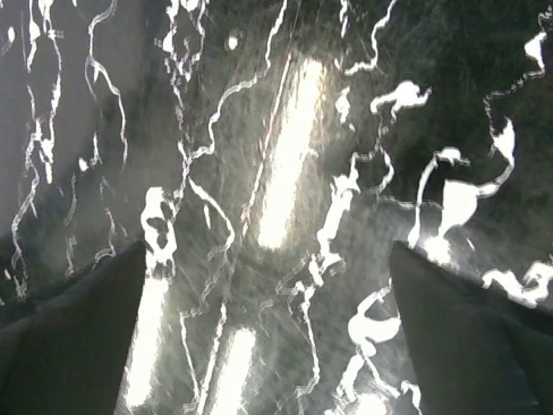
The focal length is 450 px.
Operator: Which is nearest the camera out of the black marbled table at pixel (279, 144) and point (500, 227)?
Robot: Point (500, 227).
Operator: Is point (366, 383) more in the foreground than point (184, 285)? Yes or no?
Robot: Yes.
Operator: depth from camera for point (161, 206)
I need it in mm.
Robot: 249 mm.
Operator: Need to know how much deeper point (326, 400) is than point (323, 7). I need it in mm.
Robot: 56 mm.
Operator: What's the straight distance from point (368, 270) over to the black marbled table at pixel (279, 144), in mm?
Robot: 71 mm.
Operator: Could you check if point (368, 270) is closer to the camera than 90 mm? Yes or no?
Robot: No.
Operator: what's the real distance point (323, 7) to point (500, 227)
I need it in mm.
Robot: 114 mm.
